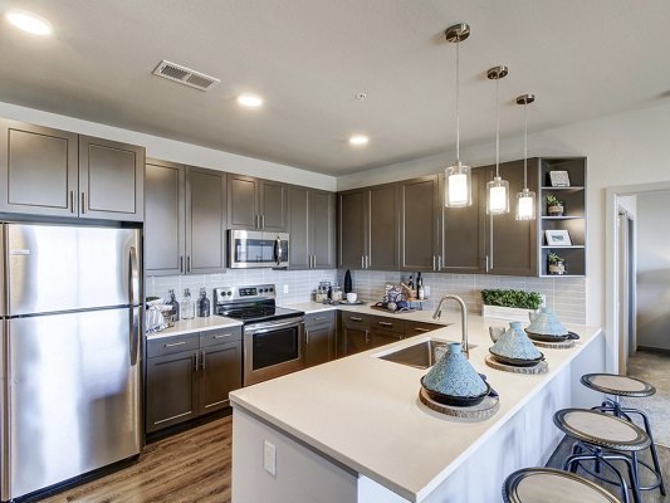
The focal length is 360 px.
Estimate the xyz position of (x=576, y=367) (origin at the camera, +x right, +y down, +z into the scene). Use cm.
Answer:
(204, 98, 298)

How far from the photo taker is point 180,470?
251 centimetres

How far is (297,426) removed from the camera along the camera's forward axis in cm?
129

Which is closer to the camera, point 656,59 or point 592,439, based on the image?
point 592,439

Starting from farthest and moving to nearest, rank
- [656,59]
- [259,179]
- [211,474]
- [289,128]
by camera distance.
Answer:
[259,179]
[289,128]
[211,474]
[656,59]

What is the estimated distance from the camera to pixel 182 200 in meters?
3.26

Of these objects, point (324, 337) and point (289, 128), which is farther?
point (324, 337)

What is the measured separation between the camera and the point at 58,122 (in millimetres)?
2835

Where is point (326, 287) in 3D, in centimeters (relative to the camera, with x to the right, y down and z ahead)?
(-11, 48, 480)

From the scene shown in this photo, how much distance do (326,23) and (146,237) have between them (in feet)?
7.32

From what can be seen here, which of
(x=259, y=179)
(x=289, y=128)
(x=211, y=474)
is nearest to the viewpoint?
(x=211, y=474)

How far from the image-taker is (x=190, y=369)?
3.01 m

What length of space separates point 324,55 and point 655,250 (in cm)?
588

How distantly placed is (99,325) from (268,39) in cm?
206

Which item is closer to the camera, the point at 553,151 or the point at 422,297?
the point at 553,151

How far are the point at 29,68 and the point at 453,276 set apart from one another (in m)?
3.78

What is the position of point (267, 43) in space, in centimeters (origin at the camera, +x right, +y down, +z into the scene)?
(-35, -108, 187)

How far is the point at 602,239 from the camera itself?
2942 millimetres

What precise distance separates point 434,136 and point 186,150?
2.41 m

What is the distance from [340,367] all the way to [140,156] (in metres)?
2.13

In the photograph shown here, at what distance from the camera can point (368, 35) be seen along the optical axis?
180cm

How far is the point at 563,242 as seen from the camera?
9.90 feet

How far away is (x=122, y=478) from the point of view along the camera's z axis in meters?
2.43
